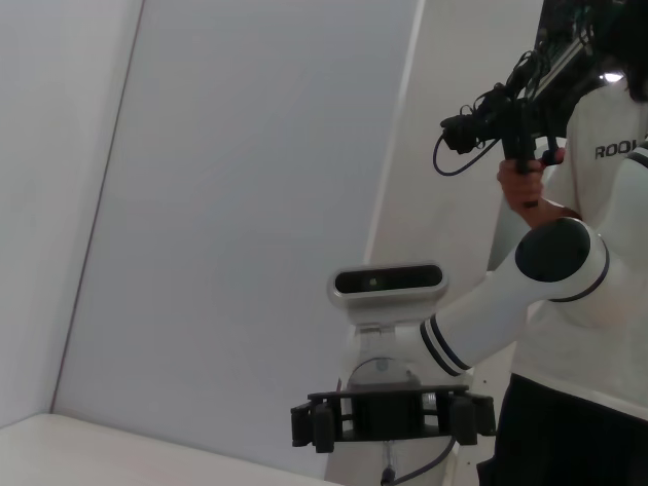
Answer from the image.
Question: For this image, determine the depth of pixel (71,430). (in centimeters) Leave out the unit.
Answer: 82.6

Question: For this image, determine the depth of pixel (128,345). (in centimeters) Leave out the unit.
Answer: 86.0

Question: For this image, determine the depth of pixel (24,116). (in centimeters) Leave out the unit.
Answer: 66.1

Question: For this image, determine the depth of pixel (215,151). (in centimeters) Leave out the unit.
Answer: 85.2

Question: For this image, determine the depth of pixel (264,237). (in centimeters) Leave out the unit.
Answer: 84.7

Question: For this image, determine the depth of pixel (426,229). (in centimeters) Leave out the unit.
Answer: 176.6

